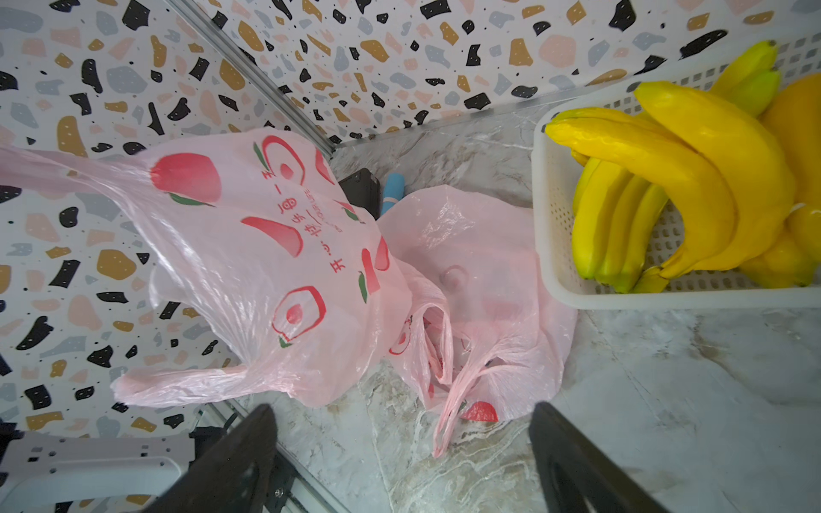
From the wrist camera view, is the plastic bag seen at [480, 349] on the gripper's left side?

No.

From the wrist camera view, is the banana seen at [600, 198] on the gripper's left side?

No.

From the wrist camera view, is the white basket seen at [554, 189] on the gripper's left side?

No.

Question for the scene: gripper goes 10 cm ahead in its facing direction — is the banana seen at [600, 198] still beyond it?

Yes.

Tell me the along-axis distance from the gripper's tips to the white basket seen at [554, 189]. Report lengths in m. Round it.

Approximately 0.31 m.

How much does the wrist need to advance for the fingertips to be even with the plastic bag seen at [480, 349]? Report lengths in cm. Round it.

Approximately 24 cm.

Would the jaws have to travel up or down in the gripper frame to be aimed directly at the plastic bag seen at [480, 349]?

Down.

